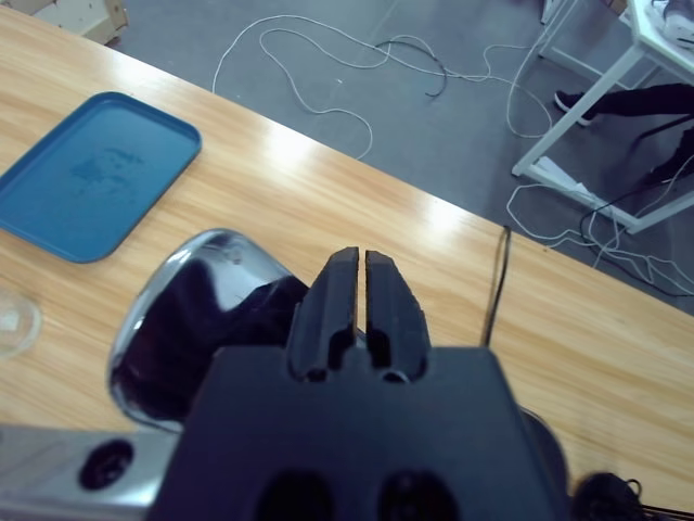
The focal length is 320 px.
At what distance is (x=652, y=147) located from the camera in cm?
213.5

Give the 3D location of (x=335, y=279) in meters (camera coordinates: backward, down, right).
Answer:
(-0.092, 0.001, -0.006)

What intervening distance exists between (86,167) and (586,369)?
72.2cm

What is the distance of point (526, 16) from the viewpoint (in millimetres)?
2389

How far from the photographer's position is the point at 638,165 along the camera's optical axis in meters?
2.01

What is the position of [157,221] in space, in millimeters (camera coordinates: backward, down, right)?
(-400, -66, -246)

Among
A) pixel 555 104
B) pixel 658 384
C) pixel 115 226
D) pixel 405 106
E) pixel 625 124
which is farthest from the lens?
pixel 625 124

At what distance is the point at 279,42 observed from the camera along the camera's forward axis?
1682 mm

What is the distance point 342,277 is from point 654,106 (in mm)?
2355

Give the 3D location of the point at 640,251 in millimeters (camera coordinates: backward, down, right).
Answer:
(-1665, -126, 1490)

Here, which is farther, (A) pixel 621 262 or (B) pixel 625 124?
(B) pixel 625 124

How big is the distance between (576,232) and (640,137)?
3.895 feet

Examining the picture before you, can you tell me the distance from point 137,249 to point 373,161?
127.7 centimetres

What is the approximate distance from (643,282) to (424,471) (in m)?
2.10

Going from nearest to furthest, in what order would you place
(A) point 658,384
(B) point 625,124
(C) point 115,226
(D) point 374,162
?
(C) point 115,226 → (A) point 658,384 → (D) point 374,162 → (B) point 625,124

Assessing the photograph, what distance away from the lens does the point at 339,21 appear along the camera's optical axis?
73.45 inches

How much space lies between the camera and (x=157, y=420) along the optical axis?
143mm

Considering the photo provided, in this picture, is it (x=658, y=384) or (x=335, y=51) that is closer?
(x=658, y=384)

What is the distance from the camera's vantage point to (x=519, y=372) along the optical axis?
427mm

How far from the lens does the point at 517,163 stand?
1615mm

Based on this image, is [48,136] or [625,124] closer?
[48,136]

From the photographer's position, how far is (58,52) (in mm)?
463

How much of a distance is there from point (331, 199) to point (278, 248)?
111mm
